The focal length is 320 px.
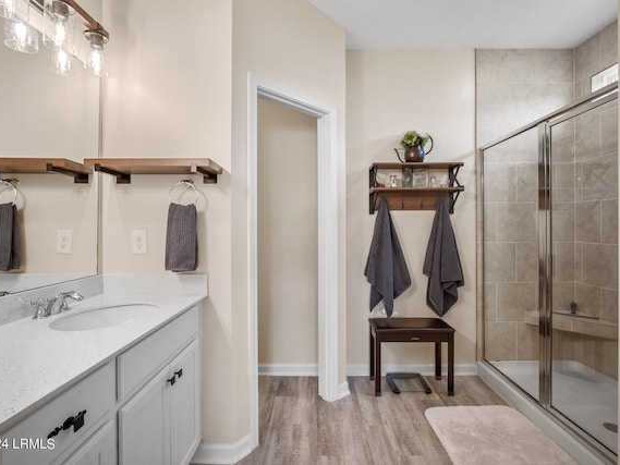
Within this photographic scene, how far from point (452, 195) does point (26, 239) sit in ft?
9.20

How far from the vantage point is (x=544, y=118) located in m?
2.05

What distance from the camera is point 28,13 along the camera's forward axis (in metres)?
1.32

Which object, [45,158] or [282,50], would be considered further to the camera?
[282,50]

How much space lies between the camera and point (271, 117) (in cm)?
274

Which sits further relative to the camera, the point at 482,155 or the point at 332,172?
the point at 482,155

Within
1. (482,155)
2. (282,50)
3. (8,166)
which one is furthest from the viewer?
(482,155)

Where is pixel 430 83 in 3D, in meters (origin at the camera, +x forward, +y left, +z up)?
(2.76, -1.06, 1.31)

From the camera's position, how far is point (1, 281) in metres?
1.25

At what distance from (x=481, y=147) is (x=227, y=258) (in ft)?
7.64

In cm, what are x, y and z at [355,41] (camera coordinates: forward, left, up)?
(265, -38, 159)

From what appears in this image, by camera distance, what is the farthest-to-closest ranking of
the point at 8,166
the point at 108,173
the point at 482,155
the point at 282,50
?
the point at 482,155 > the point at 282,50 > the point at 108,173 > the point at 8,166

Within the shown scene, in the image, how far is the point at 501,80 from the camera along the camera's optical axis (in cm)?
273

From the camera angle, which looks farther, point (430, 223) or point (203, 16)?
point (430, 223)

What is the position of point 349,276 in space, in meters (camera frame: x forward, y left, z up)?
(2.76, -0.34, -0.38)

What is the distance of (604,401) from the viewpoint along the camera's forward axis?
180cm

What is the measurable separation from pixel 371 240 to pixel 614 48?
7.53ft

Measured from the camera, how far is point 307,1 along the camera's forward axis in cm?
218

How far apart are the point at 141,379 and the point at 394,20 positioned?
2746mm

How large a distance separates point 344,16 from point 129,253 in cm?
217

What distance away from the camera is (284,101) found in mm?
2069

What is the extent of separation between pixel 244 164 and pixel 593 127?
2038 mm

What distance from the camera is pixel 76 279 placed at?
5.23ft
